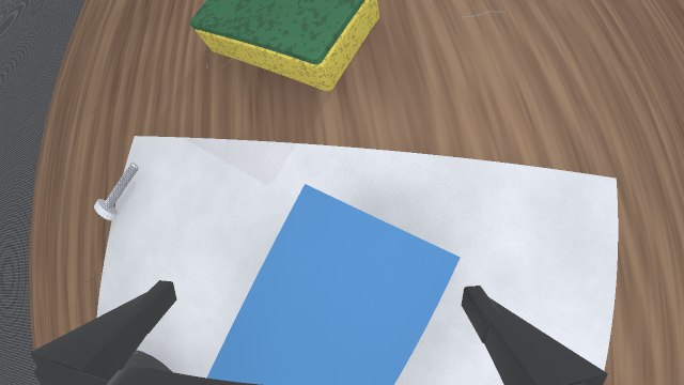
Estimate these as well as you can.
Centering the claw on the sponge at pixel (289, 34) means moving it 1.6 centimetres to the left and 9.5 centimetres up.
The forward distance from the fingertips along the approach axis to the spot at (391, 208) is 4.5 centimetres.
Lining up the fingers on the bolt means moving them 12.5 centimetres to the left and 1.3 centimetres up.
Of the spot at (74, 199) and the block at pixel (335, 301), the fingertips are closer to the block at pixel (335, 301).
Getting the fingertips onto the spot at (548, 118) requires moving 10.9 centimetres to the right, 6.0 centimetres up and 5.4 centimetres forward.
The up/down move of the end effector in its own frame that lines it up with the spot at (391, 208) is 1.8 centimetres up.
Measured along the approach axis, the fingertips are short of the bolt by 6.2 centimetres.
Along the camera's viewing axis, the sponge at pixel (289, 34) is 14.5 centimetres out.
